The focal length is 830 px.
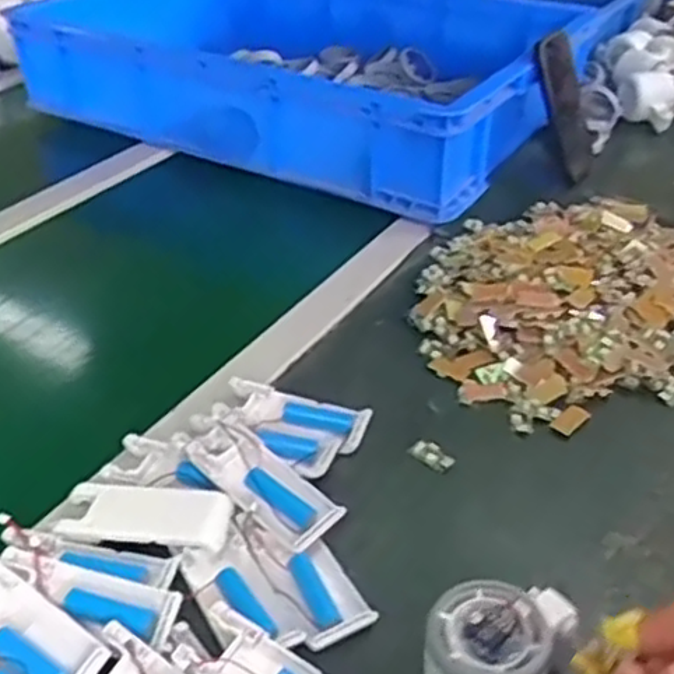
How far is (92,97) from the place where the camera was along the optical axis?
0.95m

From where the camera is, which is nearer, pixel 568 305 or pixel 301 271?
pixel 568 305

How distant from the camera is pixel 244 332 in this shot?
104.7 cm

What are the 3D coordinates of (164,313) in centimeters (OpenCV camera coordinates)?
(-21.8, -2.9, 106.3)

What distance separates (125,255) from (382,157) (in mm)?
395

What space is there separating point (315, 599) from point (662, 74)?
84.2cm

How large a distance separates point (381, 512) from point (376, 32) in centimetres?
78.1

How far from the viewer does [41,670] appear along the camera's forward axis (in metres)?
0.41

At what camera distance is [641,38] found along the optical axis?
1.09m

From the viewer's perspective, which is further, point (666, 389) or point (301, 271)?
point (301, 271)

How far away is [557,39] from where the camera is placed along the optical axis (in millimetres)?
800

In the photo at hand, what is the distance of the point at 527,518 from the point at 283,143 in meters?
0.48

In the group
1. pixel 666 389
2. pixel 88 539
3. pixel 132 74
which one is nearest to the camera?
pixel 88 539

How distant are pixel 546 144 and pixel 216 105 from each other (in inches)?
14.18

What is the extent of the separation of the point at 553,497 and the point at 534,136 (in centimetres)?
50.6

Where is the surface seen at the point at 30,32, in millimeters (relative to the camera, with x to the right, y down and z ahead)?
(-346, -343, 959)

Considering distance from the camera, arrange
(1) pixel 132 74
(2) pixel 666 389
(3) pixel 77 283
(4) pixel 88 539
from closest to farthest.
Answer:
(4) pixel 88 539, (2) pixel 666 389, (1) pixel 132 74, (3) pixel 77 283

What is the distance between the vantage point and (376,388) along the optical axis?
60.0 centimetres

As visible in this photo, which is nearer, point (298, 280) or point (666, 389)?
point (666, 389)

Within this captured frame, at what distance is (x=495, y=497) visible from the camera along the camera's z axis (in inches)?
20.59

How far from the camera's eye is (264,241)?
0.94 metres

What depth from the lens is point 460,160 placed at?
79.0 centimetres

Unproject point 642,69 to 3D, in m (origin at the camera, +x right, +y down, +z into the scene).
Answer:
(0.377, -0.331, 1.017)
